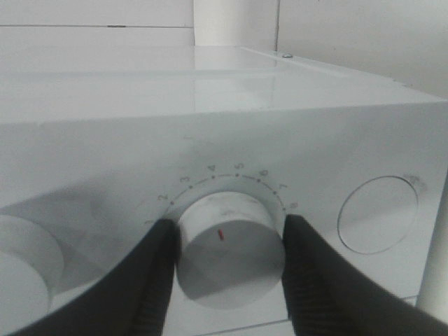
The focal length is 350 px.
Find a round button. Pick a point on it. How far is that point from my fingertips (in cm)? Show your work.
Where the fingertips would meet: pixel (224, 246), depth ≈ 12.0 cm
Round button: pixel (378, 213), depth ≈ 13.8 cm
Forward = object depth − fingertip depth = 13.8 − 12.0 = 1.8 cm
Right of the fingertips ≈ 6.0 cm
Down from the fingertips ≈ -0.8 cm
Distance = √(forward² + right² + down²) = √(1.8² + 6.0² + (-0.8)²) = 6.3 cm
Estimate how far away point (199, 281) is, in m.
0.111
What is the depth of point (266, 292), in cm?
11.6
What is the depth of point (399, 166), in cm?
13.2
